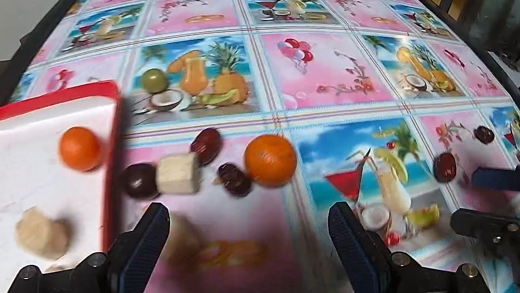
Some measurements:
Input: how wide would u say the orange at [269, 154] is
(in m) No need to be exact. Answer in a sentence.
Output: To grasp the orange at [269, 154], the gripper must open about 0.04 meters.
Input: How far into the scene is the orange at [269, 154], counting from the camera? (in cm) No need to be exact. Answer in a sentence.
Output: The depth of the orange at [269, 154] is 17 centimeters.
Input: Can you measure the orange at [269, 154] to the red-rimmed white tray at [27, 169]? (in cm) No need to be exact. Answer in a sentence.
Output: Measured in 3D, the distance from the orange at [269, 154] to the red-rimmed white tray at [27, 169] is 22 centimeters.
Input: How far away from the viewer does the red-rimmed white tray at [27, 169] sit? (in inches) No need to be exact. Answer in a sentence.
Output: The distance from the camera to the red-rimmed white tray at [27, 169] is 7 inches.
